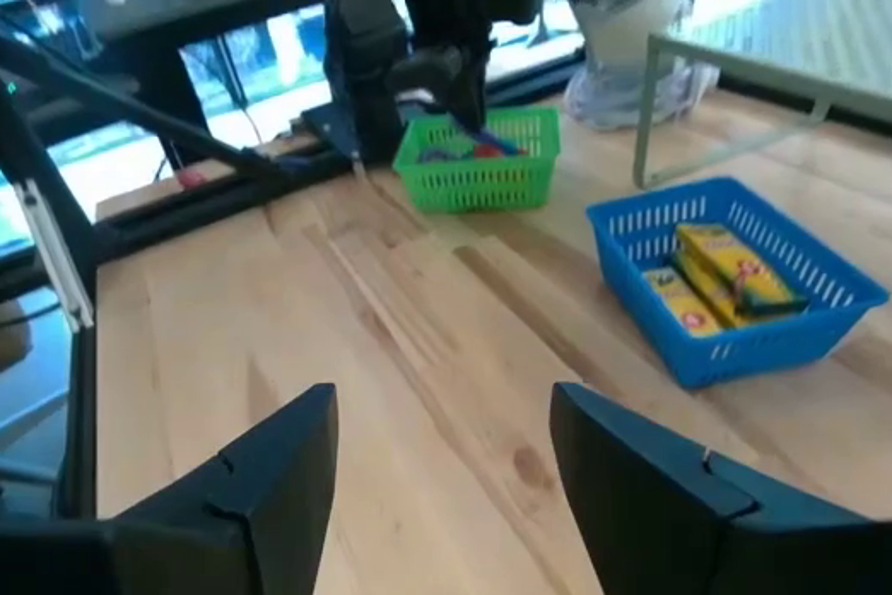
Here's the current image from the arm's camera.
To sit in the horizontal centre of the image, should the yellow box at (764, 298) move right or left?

Left.

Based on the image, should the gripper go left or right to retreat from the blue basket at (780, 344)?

Left.

